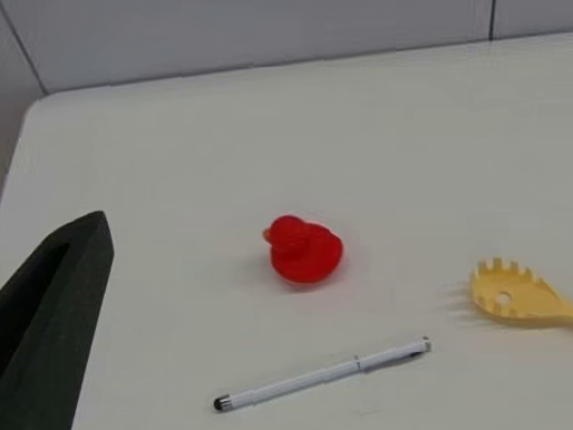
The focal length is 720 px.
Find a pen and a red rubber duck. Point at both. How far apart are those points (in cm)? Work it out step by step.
Pen: pixel (361, 363), depth ≈ 45.0 cm
Red rubber duck: pixel (307, 250), depth ≈ 48.2 cm
Offset in the image plane ≈ 8.0 cm
Depth offset = 48.2 − 45.0 = 3.2 cm
Total distance = √(offset in the image plane² + depth offset²) = √(8.0² + 3.2²) = 8.6 cm
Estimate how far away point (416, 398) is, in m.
0.437
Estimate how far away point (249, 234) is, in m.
0.529
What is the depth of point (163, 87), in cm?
64.1
